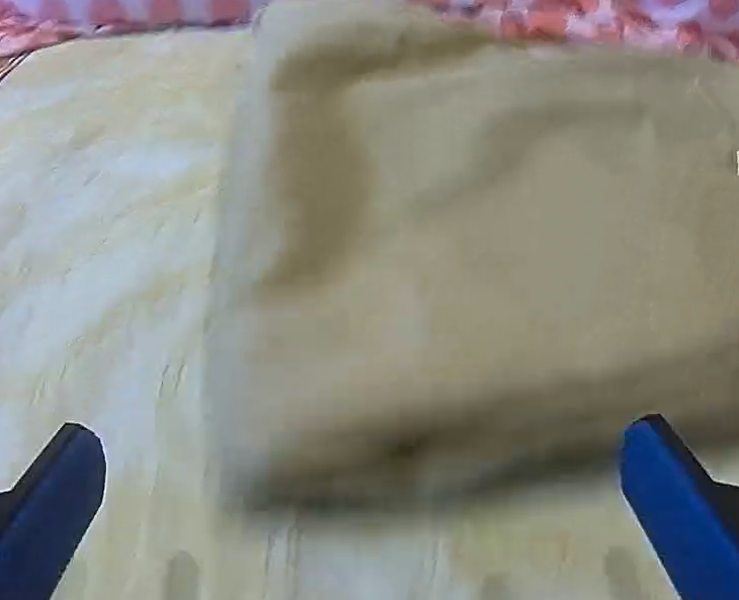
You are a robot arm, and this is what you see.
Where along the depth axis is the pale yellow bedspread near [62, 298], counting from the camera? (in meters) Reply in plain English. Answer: From where the picture was taken, the pale yellow bedspread near [62, 298] is about 0.200 m away.
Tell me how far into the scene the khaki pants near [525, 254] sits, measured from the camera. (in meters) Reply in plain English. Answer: The distance between the lens and the khaki pants near [525, 254] is 0.208 m.
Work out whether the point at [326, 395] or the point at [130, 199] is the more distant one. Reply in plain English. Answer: Of the two, the point at [326, 395] and the point at [130, 199], the farther is the point at [130, 199].
